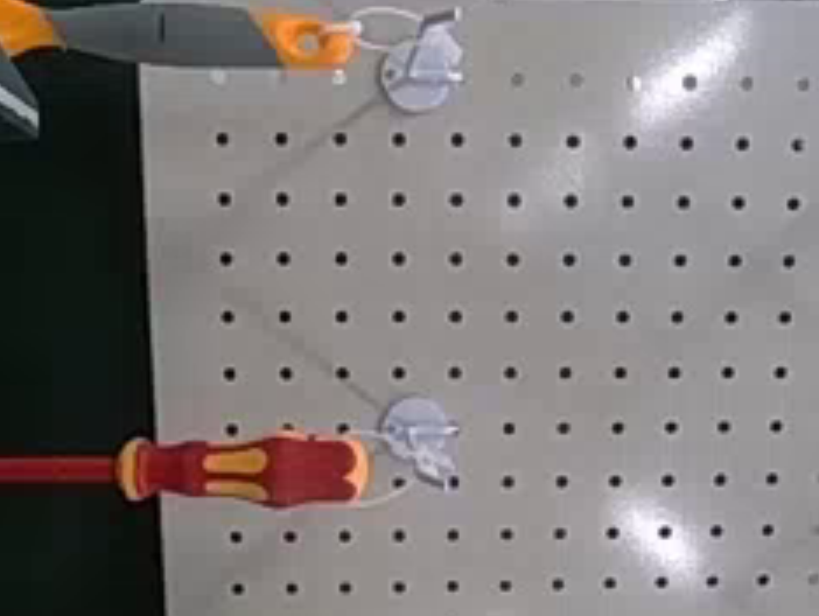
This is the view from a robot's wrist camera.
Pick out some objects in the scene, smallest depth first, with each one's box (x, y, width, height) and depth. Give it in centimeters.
metal pegboard hook: [378, 7, 88, 105]; 36.3 cm
metal pegboard hook: [378, 396, 84, 90]; 39.4 cm

